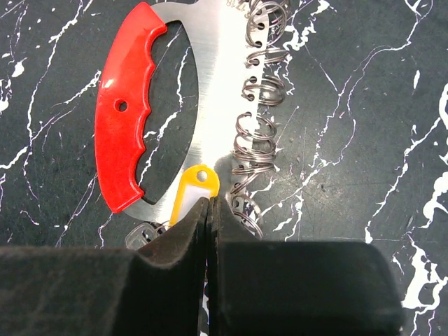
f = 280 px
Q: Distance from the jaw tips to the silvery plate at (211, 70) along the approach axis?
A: 5.9 cm
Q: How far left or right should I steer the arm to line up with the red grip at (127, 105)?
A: 4.6 cm left
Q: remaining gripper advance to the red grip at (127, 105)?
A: 4.4 cm
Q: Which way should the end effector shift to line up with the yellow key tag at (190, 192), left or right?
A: left
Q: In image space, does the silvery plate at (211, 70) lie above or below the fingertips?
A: above
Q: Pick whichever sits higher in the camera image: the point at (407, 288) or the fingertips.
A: the fingertips
